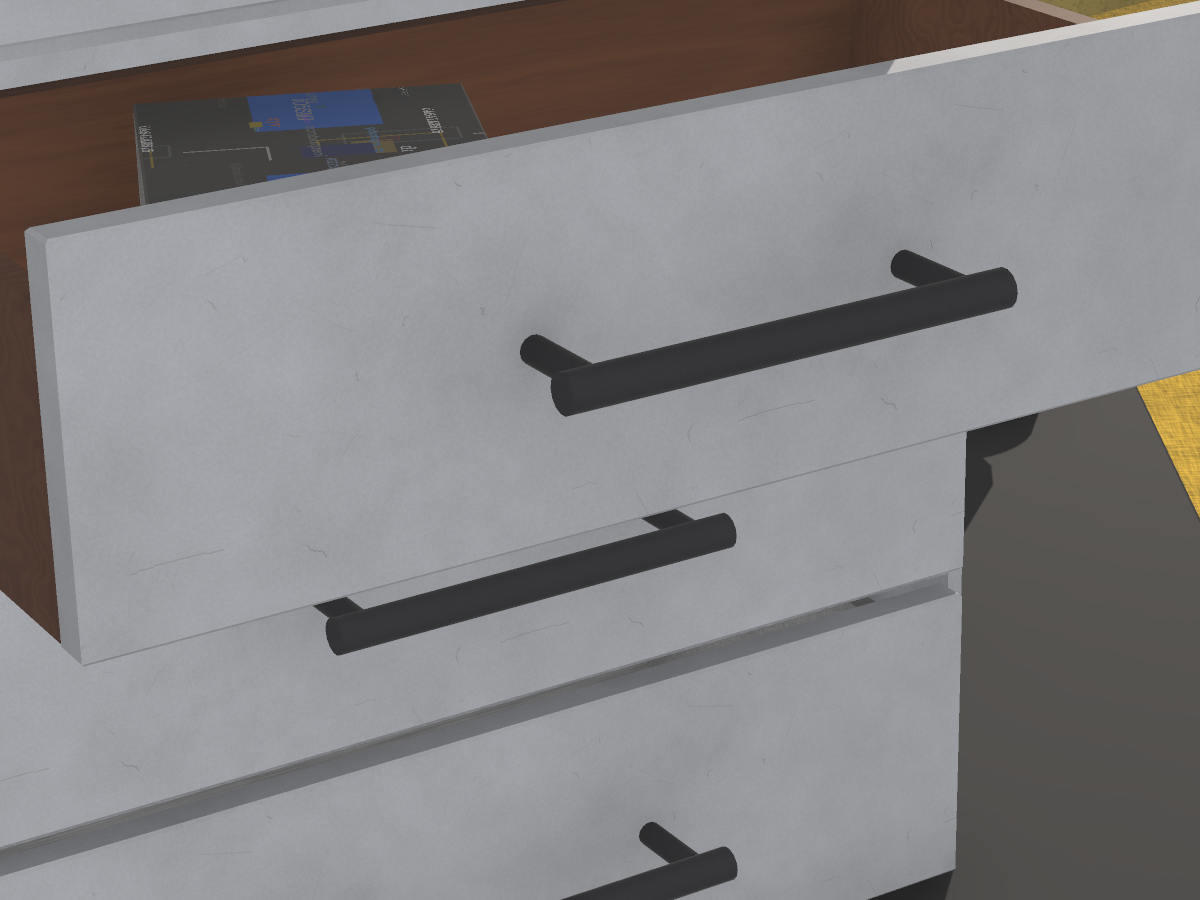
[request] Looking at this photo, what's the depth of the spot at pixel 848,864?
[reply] 1096 millimeters
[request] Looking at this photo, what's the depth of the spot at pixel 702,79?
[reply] 1027 millimeters
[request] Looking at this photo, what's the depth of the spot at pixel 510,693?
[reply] 996 millimeters
